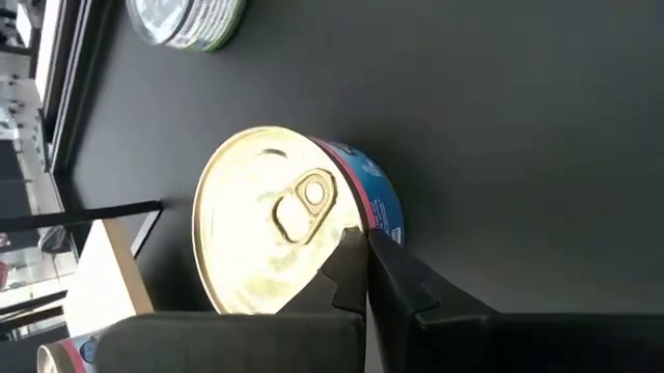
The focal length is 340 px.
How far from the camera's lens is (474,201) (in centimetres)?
12.1

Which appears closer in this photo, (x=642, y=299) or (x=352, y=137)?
(x=642, y=299)

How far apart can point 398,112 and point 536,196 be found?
0.059 meters

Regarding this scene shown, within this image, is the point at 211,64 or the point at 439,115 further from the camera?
the point at 211,64

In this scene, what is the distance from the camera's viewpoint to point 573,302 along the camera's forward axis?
106 millimetres

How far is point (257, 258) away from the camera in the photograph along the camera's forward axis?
13.8 cm

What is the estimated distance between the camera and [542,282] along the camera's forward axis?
11.1cm

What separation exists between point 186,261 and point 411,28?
0.232 m

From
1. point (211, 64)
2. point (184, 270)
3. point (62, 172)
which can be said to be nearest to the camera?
point (211, 64)

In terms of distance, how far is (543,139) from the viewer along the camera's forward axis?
10.6 cm

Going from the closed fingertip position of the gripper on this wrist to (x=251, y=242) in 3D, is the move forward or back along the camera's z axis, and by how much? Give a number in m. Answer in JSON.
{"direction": "forward", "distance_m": 0.030}

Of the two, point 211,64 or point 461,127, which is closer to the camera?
point 461,127

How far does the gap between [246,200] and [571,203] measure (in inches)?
4.56

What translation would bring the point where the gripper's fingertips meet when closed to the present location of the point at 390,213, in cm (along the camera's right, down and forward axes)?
(1.1, -1.0, 1.7)

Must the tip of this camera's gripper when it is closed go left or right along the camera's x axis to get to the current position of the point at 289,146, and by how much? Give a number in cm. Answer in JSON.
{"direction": "left", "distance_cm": 2.7}

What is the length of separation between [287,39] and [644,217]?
0.514ft

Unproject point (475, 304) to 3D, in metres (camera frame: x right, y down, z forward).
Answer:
(0.026, 0.021, 0.061)

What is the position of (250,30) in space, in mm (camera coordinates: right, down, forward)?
(-46, -88, 184)

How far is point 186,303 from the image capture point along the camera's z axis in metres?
0.272

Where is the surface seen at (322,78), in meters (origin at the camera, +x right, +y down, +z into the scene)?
(-0.006, -0.053, 0.158)

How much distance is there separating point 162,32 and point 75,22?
0.746 ft

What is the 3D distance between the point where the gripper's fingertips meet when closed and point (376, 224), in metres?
0.009

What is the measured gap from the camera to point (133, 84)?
0.283 m

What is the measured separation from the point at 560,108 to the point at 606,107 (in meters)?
0.011

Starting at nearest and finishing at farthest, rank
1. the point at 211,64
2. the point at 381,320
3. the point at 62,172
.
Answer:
the point at 381,320 < the point at 211,64 < the point at 62,172

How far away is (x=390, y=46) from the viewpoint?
5.28 inches

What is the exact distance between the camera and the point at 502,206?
0.116 metres
